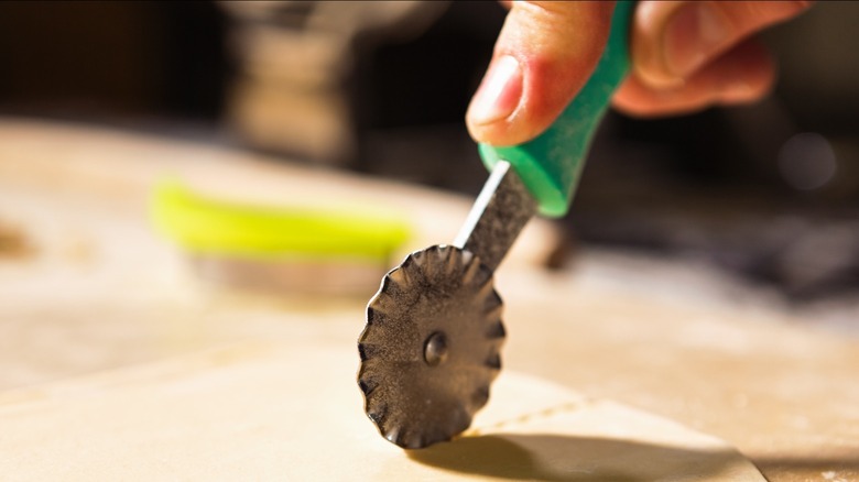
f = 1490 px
The metal shaft of cutter measures 10 mm across.
The fluted metal cutting wheel sits 265 mm from the camera.
The longest visible dimension of the fluted metal cutting wheel is 37 mm.
From the lens, the metal shaft of cutter is about 282 mm away.
